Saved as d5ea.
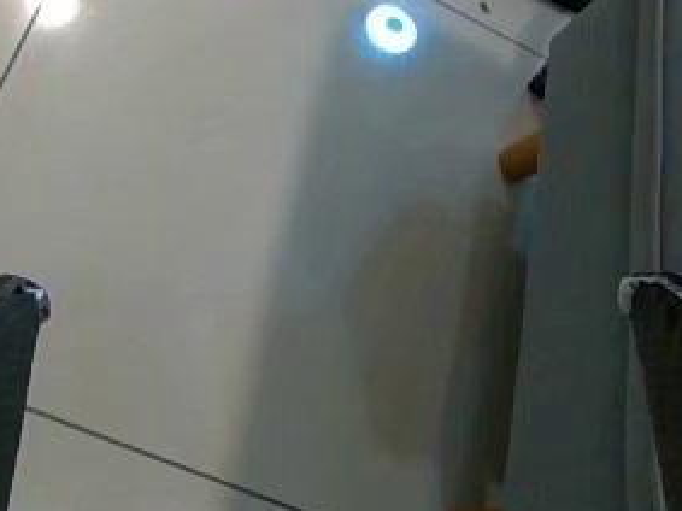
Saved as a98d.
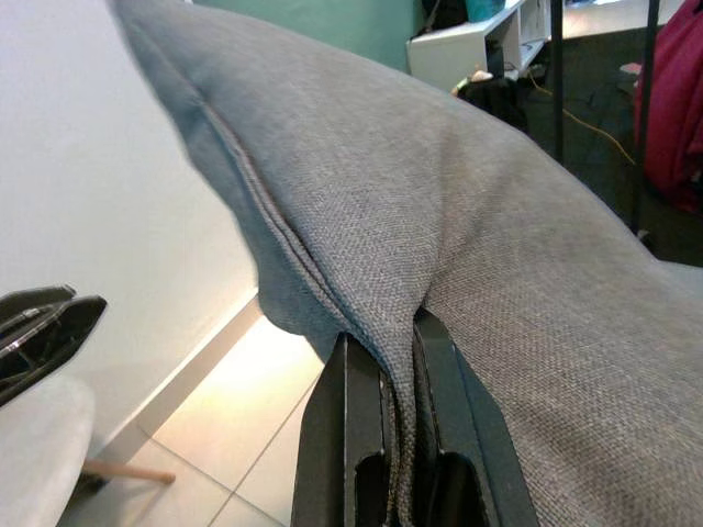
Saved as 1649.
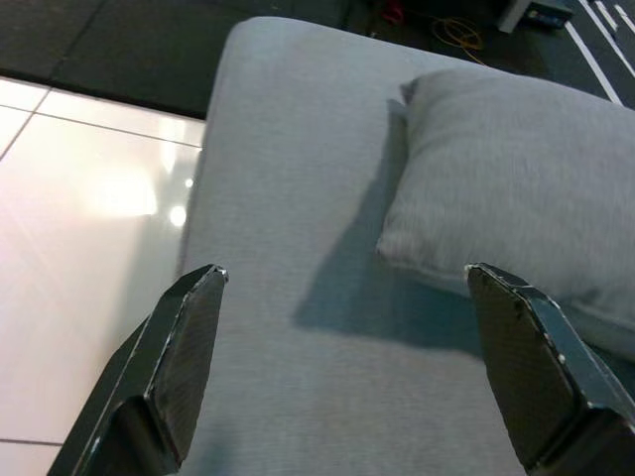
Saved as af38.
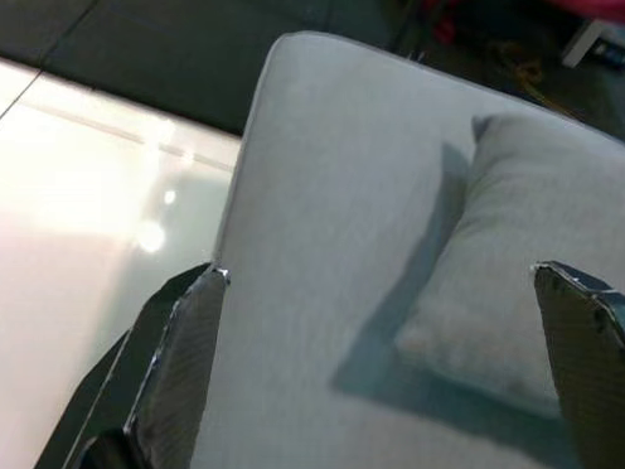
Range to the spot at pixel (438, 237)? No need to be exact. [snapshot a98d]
114 millimeters from the camera.
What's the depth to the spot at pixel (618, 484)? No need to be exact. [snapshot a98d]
Its depth is about 84 millimeters.
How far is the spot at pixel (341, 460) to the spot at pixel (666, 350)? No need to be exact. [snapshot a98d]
I'd say 102 millimeters.
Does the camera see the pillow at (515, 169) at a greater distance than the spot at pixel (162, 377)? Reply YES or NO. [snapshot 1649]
YES
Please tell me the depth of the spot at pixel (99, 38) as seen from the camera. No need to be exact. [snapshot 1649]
That's 1003 millimeters.
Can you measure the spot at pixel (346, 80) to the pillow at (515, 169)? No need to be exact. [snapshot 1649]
About 269 millimeters, straight-line.
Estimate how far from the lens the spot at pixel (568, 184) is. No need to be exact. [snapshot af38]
Maybe 377 millimeters.
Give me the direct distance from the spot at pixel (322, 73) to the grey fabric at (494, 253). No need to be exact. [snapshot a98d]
It's about 89 millimeters.
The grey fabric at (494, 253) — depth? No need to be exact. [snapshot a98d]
Close to 134 millimeters.
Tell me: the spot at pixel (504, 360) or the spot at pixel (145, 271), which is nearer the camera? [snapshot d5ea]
The nearer one is the spot at pixel (145, 271).
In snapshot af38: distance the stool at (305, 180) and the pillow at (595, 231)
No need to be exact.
About 234 millimeters, straight-line.
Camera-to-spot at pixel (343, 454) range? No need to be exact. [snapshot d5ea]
Its depth is about 836 millimeters.
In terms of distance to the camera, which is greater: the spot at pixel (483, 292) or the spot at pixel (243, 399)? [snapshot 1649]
The spot at pixel (243, 399), by depth.
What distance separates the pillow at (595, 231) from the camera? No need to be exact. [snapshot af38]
Maybe 347 millimeters.
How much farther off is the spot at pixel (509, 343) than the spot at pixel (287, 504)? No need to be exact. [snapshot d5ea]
The spot at pixel (509, 343) is farther by 152 millimeters.
